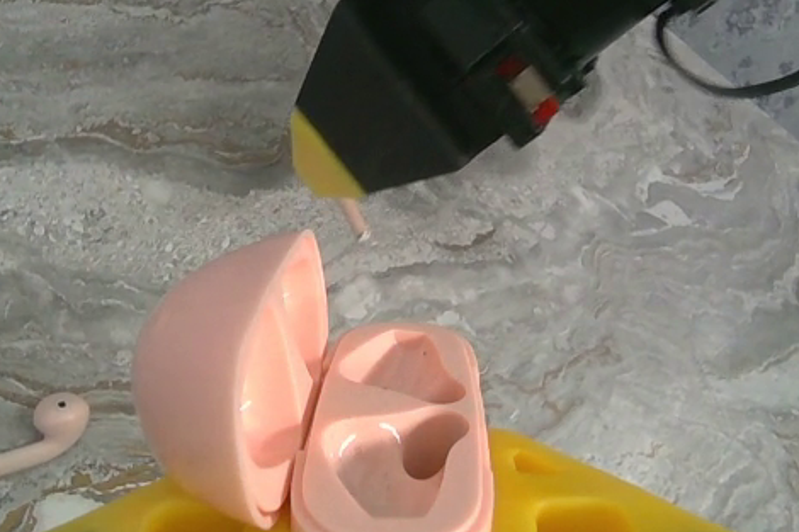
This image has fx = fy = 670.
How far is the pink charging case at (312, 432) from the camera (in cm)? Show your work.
Actual size ≈ 3.6 cm
Opposite edges: (143, 432), (487, 432)
Apparent size = 487 − 143 = 344 px
Distance = focal length × actual size / apparent size = 670 × 3.6 / 344 = 7.0 cm
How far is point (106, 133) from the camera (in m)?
0.277
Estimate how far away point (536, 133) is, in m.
0.175
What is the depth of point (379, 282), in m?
0.290
